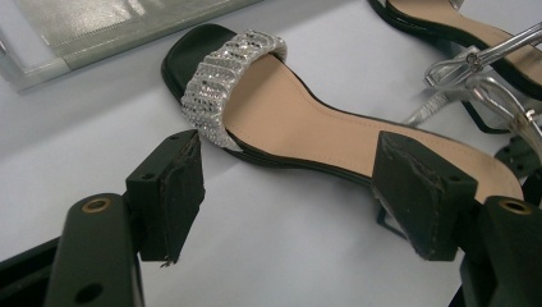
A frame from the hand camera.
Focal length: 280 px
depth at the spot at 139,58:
217 mm
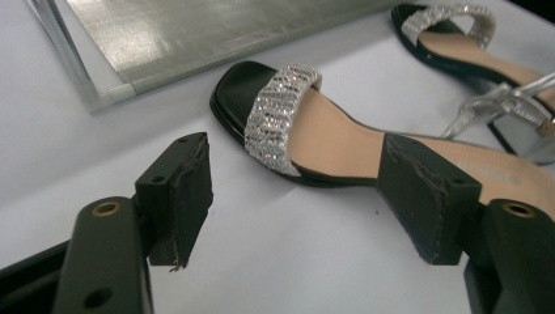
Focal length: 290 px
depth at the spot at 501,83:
263 mm
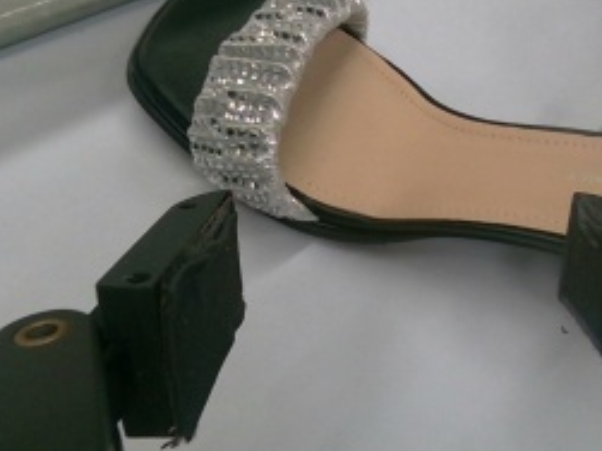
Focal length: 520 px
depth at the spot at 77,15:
224 mm
